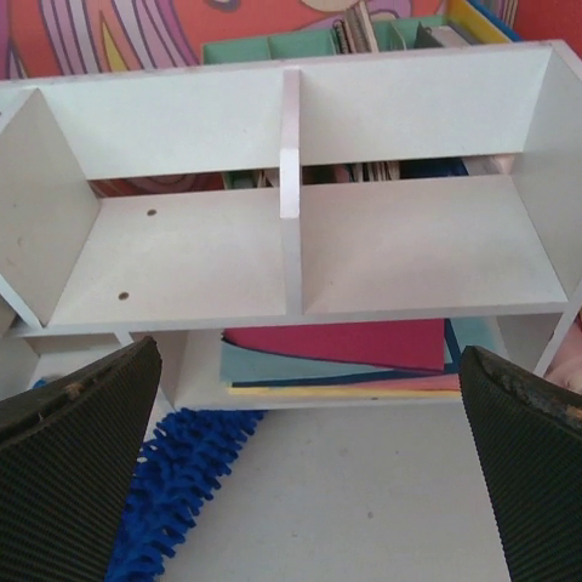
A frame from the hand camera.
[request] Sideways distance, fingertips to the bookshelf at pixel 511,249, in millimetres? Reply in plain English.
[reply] For the fingers to line up with the bookshelf at pixel 511,249, the hand should shift 148 mm right.
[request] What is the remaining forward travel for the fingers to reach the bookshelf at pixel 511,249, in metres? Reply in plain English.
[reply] Counting only the direction the gripper points, the bookshelf at pixel 511,249 is ahead of the jaw tips by 0.177 m.
